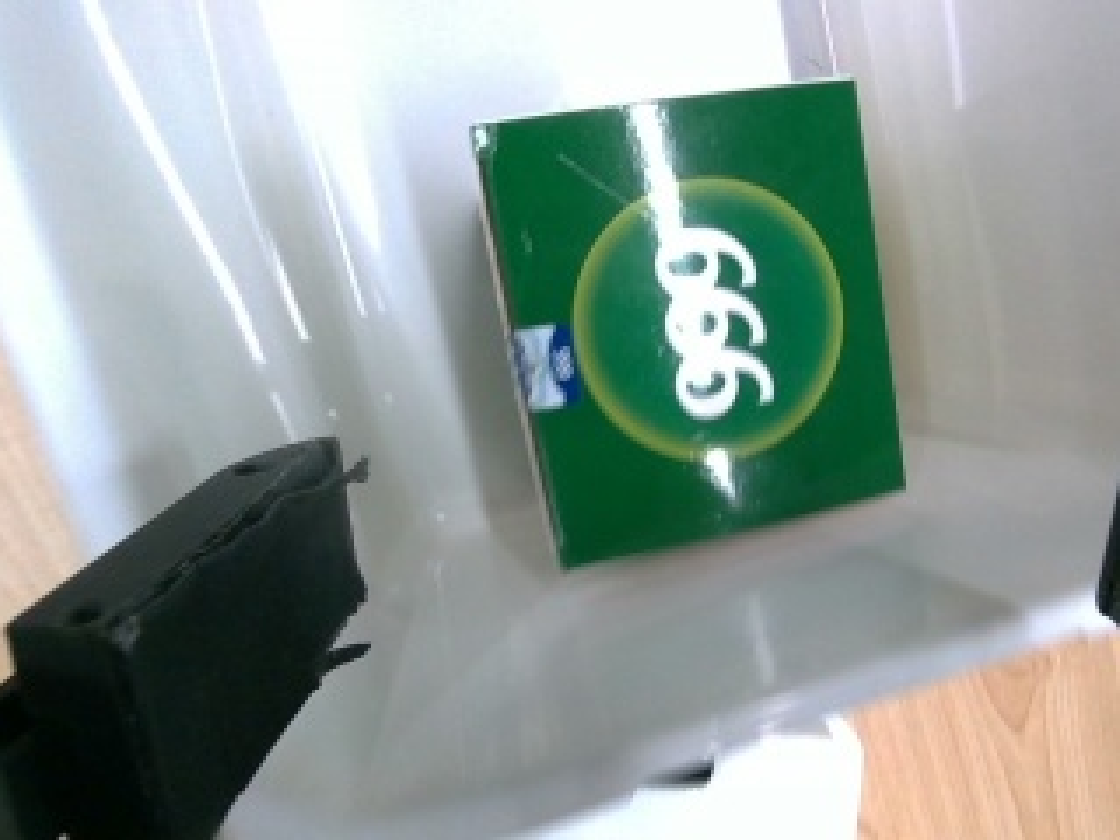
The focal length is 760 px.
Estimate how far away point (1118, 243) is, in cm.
25.5
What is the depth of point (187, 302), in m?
0.202
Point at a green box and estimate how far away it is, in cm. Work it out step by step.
Position in the image: (677, 208)
Endpoints: (662, 102), (733, 530)
Apparent size = sqrt((733 - 662)^2 + (530 - 102)^2) = 434 px
Actual size: about 8.6 cm
Distance from the camera = focal length * actual size / apparent size = 760 * 8.6 / 434 = 15.1 cm
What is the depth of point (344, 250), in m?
0.207
